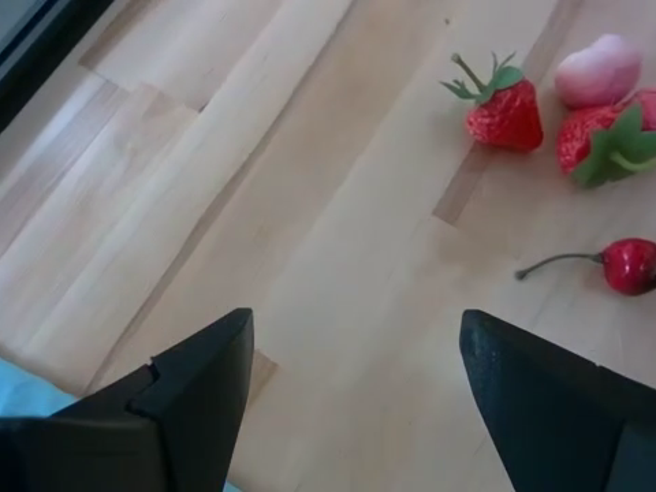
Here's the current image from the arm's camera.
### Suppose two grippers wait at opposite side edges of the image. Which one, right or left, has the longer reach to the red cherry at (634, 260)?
left

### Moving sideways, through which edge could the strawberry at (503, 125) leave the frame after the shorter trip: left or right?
right

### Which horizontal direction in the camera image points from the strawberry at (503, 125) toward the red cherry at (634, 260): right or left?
right

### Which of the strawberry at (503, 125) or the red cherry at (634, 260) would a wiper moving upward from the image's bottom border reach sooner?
the red cherry

